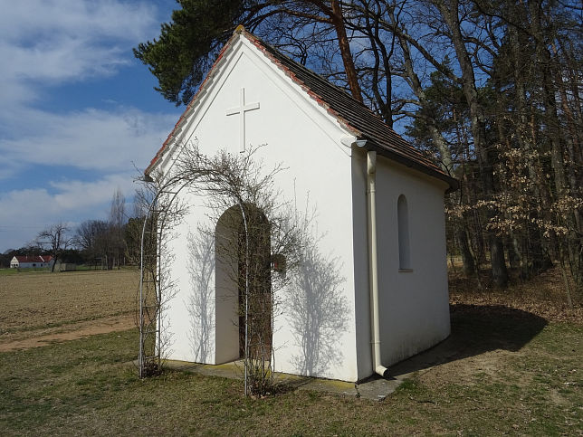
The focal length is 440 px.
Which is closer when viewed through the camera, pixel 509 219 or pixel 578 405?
pixel 578 405

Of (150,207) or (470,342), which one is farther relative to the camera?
(470,342)

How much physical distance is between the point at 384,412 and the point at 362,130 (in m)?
4.91

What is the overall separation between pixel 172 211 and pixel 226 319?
2.49m

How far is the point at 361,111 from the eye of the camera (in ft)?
37.6

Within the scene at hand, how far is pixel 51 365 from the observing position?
32.2ft

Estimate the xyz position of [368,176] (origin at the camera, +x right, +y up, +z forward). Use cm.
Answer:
(139, 75, 788)

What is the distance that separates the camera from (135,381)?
8055mm

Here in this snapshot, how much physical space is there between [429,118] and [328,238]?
12616 mm

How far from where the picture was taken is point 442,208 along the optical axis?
11.9 metres

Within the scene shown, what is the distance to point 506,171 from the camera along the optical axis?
1625 centimetres

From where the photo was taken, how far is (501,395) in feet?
22.4

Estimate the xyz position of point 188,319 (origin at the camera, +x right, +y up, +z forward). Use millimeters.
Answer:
(-2110, -2082, 9016)

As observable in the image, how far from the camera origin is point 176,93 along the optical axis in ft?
51.9

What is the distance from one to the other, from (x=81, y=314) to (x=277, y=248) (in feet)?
54.7

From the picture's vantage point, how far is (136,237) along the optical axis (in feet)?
27.6

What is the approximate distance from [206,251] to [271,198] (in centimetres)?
184

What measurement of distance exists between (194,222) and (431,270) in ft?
18.6

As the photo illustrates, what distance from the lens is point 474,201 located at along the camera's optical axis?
19562mm

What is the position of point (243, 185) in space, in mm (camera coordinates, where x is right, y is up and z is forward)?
(-798, 547, 7367)

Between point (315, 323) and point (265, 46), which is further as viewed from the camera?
point (265, 46)

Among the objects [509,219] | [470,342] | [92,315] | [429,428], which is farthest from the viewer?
[92,315]

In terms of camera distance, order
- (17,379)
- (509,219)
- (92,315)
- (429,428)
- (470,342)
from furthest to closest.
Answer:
(92,315) → (509,219) → (470,342) → (17,379) → (429,428)
